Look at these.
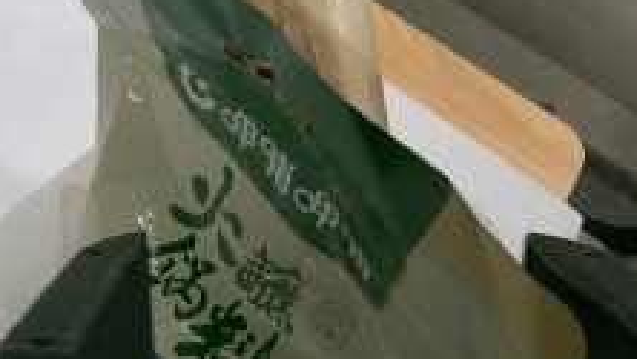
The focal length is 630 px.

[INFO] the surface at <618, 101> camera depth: 1.529 m
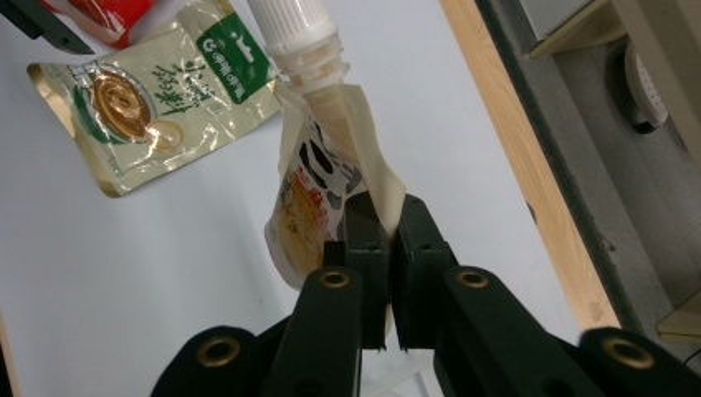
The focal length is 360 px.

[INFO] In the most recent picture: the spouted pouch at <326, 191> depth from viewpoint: 0.119 m
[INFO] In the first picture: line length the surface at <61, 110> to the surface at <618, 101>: 1.494 m
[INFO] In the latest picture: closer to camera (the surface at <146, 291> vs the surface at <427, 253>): the surface at <427, 253>
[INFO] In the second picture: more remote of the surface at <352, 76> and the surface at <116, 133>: the surface at <352, 76>
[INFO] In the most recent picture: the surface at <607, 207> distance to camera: 1.381 m
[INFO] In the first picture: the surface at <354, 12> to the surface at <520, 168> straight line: 0.287 m
